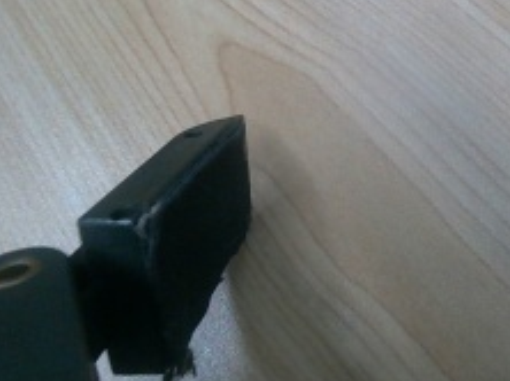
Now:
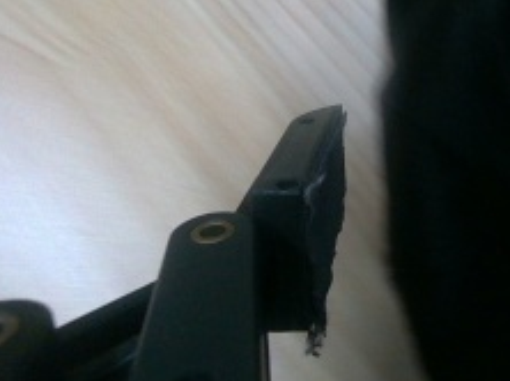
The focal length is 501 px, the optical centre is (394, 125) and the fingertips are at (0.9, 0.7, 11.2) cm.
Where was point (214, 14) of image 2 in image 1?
[487, 9]
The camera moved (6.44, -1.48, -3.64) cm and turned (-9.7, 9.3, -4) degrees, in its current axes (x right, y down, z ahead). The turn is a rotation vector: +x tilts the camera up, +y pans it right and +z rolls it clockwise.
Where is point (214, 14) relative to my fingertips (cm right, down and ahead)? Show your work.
Same point in image 1: (487, 9)
Lens distortion: small
With the camera's turn undone = (487, 9) rotated by (9.7, -9.3, 4) degrees = (418, -78)
Parallax in x = 418 - 214 = 204 px
Pixels from centre = 418 - 394 = 24 px
Depth = (focal length · move right - pixels from centre · move ahead) / parallax = (501 · 6.44 - 24 · (-3.64)) / 204 = (3226.44 - (-87.36)) / 204 = 3313.8 / 204 = 16.2 cm
Right of the camera = (x - centre x) · depth / focal length = (214 - 394) · 16.2 / 501 = -5.8 cm
Down from the camera = (y - centre y) · depth / focal length = (14 - 125) · 16.2 / 501 = -3.6 cm
Offset = (right, down, depth) - fingertips = (-5.8, -3.6, 16.2) - (0.9, 0.7, 11.2) = (-6.7, -4.3, 5.0) cm
Is that point where the fingertips would close? no
